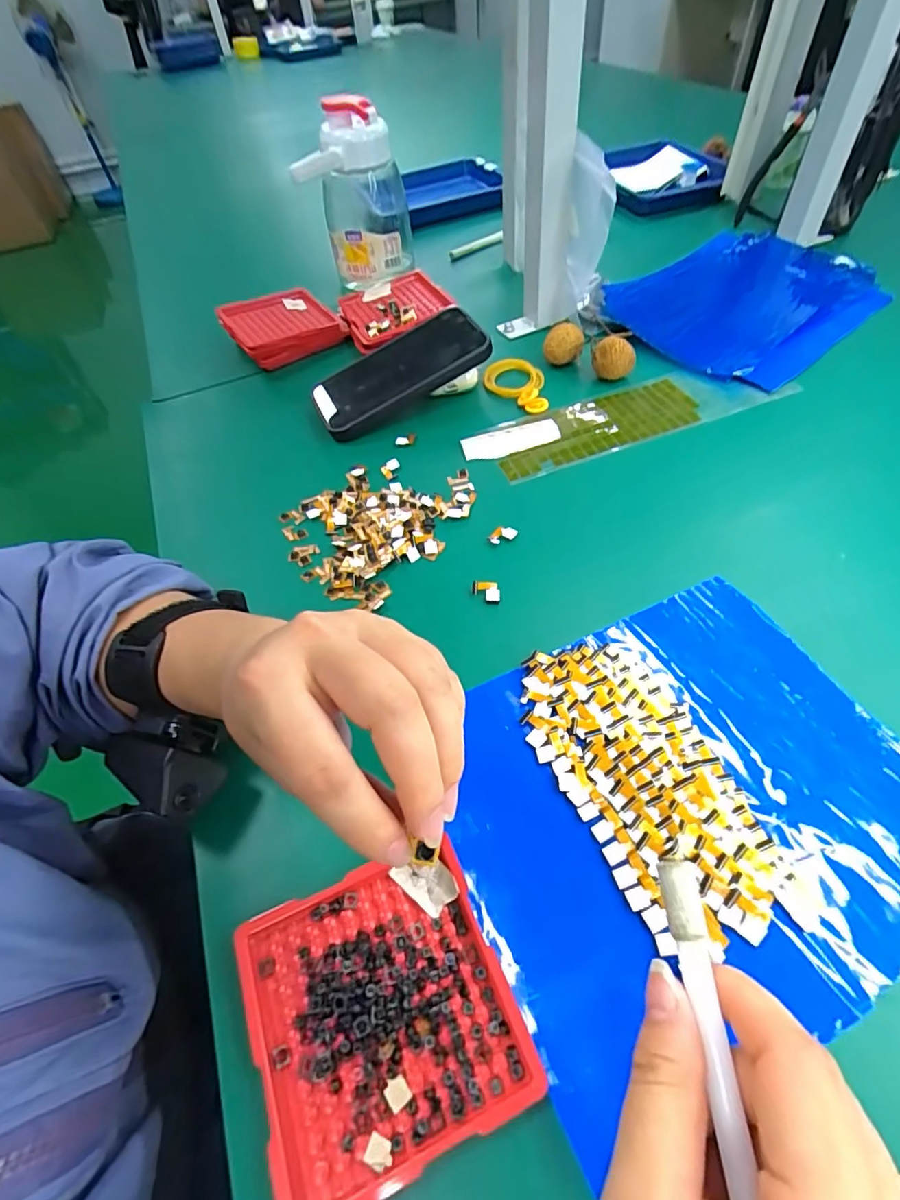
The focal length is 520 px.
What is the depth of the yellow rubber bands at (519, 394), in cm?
47.4
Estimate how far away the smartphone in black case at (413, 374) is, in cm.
46.0
